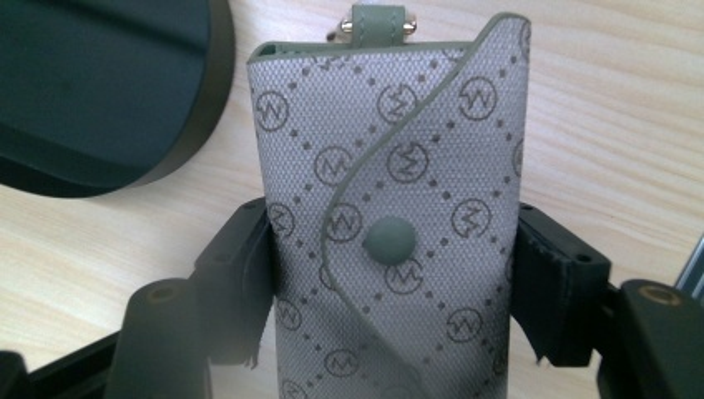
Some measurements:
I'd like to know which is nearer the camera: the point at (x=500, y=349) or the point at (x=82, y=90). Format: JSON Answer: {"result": "point at (x=500, y=349)"}
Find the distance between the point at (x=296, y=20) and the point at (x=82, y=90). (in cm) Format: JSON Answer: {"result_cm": 11.9}
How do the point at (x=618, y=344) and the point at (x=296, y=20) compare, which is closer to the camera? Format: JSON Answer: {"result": "point at (x=618, y=344)"}
